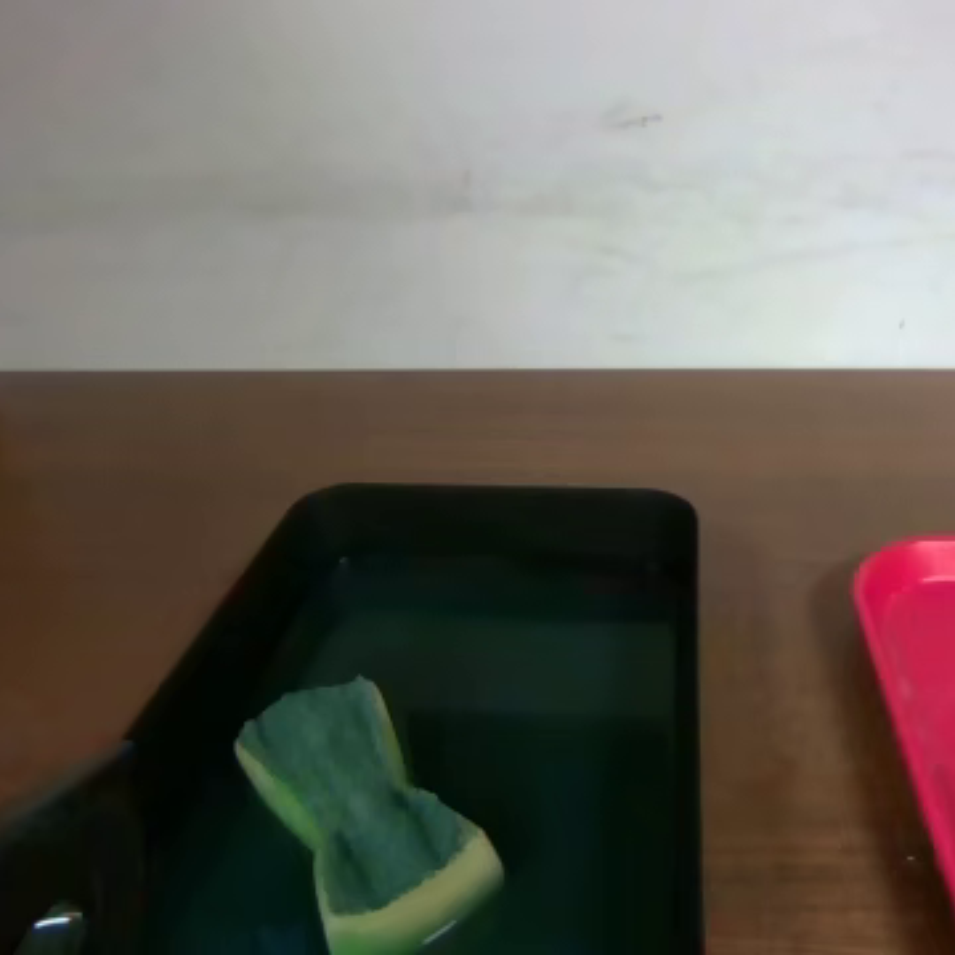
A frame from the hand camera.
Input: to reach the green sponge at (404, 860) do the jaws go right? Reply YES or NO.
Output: NO
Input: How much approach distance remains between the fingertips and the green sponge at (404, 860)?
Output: 10.8 cm
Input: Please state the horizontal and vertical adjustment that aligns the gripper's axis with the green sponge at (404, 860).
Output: left: 5.4 cm, down: 14.1 cm
